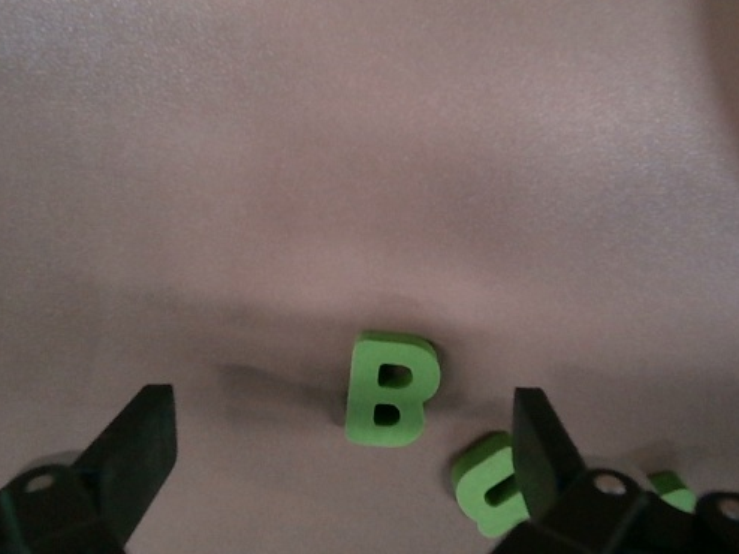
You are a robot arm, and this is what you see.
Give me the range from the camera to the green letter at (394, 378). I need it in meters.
0.165
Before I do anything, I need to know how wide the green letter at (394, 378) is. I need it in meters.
0.023
